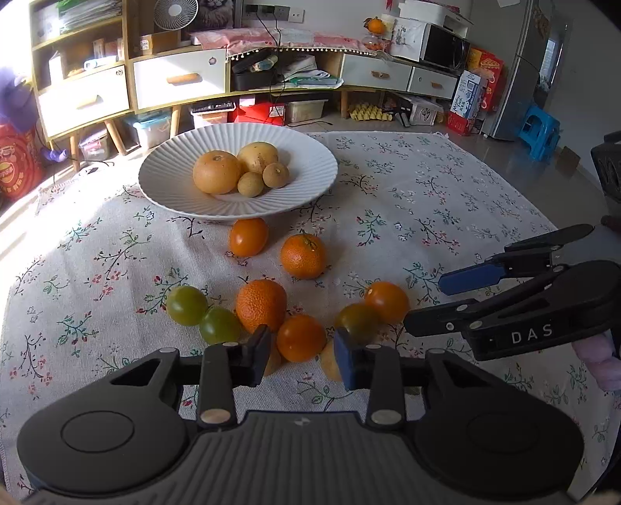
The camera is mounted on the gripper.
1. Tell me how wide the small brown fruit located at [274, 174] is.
roughly 27 mm
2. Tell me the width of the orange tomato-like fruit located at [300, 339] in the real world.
roughly 30 mm
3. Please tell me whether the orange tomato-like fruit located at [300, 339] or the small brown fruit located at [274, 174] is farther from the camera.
the small brown fruit
